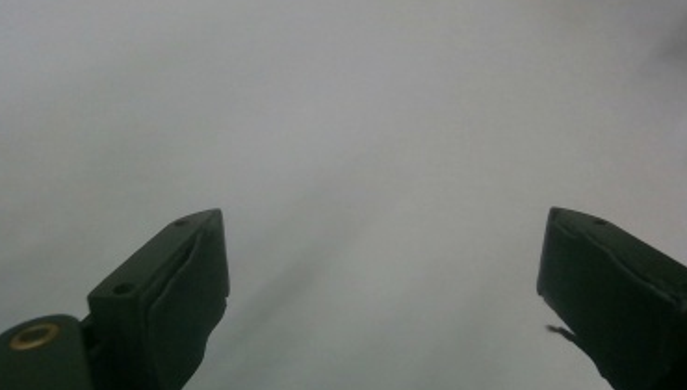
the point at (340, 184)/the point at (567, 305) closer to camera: the point at (567, 305)
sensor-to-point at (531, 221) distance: 20.0 cm
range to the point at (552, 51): 25.5 cm
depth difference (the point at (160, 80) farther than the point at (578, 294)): 9.8 cm
